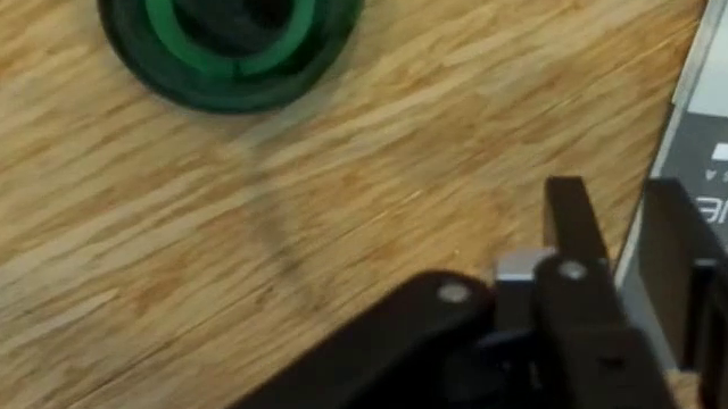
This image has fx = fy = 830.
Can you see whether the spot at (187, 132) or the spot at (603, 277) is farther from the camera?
The spot at (187, 132).
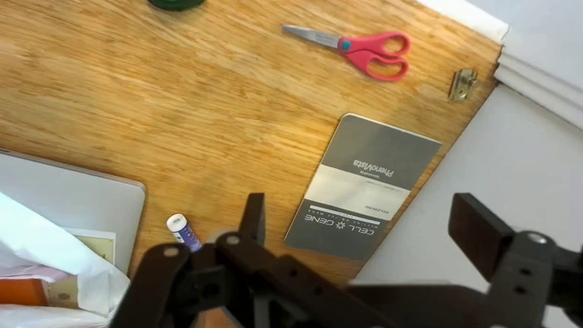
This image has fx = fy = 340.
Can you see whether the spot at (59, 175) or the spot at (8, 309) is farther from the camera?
The spot at (8, 309).
